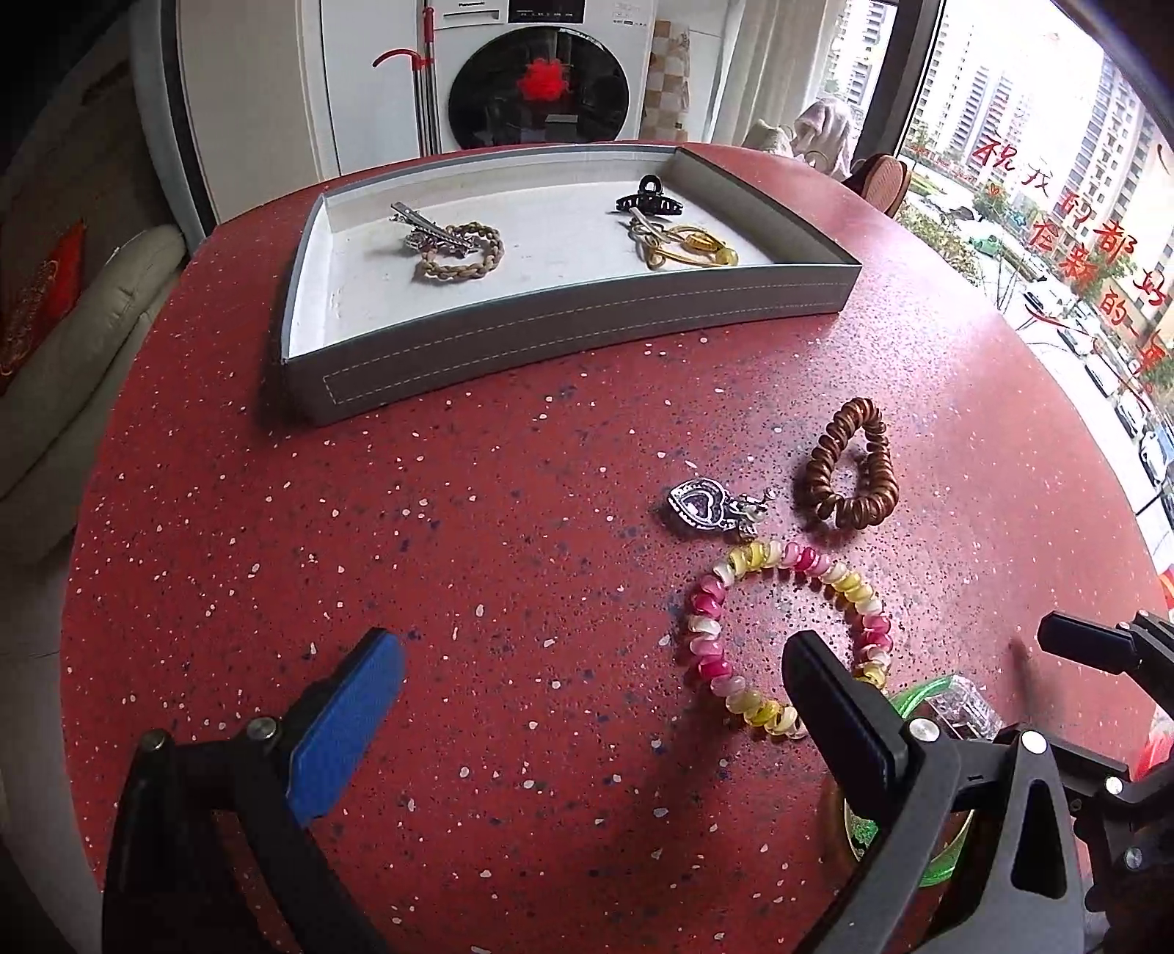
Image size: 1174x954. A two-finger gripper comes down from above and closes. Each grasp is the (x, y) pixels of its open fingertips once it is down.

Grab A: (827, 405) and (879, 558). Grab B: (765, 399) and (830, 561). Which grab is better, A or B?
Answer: A

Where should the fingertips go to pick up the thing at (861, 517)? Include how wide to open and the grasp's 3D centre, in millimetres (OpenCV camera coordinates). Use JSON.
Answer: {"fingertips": [[795, 522], [894, 434]], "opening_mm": 83, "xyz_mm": [104, -12, 159]}

